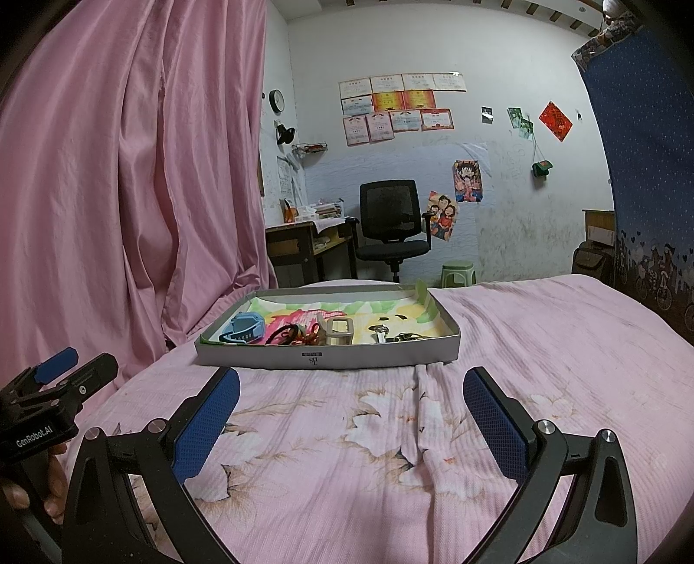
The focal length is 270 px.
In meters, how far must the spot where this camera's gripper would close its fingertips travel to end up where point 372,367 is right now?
0.19

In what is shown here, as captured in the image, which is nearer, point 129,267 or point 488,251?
point 129,267

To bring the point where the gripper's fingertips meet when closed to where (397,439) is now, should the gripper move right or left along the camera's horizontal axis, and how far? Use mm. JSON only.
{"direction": "right", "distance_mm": 40}

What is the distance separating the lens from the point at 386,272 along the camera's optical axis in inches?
90.98

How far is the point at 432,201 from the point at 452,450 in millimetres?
2188

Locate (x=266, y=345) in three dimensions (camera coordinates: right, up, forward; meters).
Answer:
(-0.098, -0.063, 0.303)

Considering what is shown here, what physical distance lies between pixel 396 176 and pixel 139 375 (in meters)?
2.21

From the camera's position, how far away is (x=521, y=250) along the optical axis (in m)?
2.01

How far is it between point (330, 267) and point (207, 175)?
1.60 meters

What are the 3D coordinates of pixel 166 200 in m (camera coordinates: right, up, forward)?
(-0.474, 0.239, 0.543)

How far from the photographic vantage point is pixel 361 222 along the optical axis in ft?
6.58

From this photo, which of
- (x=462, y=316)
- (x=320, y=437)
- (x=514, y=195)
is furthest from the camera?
(x=514, y=195)

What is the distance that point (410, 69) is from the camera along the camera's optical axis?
1744mm

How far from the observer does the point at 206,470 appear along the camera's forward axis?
14.0 centimetres

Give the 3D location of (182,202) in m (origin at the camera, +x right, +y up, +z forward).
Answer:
(-0.592, 0.321, 0.778)

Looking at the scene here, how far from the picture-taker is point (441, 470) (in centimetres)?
15.3

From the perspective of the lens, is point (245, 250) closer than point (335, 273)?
Yes

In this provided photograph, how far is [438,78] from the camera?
1.72 m

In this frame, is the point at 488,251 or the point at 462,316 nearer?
the point at 462,316

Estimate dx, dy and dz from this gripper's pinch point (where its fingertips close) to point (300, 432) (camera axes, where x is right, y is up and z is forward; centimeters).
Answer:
(-4.2, -8.0, 6.9)

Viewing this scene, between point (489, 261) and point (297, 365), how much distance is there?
7.353 ft

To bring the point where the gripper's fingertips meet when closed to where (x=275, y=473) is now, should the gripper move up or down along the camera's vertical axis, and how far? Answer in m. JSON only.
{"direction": "down", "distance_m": 0.092}

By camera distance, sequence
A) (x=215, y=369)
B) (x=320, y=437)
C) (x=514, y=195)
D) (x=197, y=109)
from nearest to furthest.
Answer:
(x=320, y=437) < (x=215, y=369) < (x=197, y=109) < (x=514, y=195)

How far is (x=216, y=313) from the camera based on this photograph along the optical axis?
84.5 centimetres

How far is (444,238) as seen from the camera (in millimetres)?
2136

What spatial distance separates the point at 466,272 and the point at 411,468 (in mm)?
1938

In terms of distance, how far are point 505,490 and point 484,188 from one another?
92.17 inches
